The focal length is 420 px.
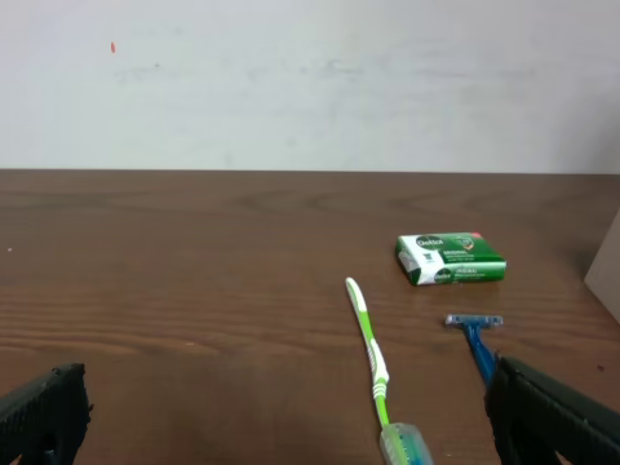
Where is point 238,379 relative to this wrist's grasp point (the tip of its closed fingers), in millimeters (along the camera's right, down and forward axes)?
(-43, 70, 200)

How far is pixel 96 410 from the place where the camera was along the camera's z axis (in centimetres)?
26.5

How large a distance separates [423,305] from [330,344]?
0.323 feet

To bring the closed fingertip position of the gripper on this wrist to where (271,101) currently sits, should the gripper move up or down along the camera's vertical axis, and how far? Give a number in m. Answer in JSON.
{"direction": "up", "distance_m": 0.210}

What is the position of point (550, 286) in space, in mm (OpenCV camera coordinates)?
(228, 51, 414)

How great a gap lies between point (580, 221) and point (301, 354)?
0.412 meters

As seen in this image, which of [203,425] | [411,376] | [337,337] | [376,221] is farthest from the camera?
[376,221]

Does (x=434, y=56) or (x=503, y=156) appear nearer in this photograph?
(x=434, y=56)

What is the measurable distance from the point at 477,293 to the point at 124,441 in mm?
314

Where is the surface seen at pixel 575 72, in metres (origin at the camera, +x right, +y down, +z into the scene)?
(0.349, -0.211, 0.577)

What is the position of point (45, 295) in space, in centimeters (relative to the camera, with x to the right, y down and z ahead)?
(-23.6, 5.6, 35.5)

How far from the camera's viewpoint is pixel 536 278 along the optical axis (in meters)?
0.423

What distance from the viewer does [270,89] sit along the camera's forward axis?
0.551m

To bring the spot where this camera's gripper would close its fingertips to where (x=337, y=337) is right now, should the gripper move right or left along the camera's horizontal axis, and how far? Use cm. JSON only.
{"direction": "right", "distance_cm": 2.9}

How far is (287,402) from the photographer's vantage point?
0.923 ft

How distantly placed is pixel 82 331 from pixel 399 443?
0.822 feet

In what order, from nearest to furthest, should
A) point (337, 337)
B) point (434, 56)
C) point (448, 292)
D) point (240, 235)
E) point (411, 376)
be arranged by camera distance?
point (411, 376)
point (337, 337)
point (448, 292)
point (240, 235)
point (434, 56)

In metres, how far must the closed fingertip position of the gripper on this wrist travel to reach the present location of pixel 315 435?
0.193

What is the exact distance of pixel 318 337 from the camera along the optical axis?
0.336 m

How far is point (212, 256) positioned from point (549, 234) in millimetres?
383

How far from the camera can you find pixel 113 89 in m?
0.532

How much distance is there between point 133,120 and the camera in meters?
0.557

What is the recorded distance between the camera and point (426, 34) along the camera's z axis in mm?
533

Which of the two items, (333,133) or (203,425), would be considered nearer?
(203,425)

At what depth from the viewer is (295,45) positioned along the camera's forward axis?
52.5 centimetres

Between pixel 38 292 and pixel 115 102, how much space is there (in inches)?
11.55

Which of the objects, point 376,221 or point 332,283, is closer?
point 332,283
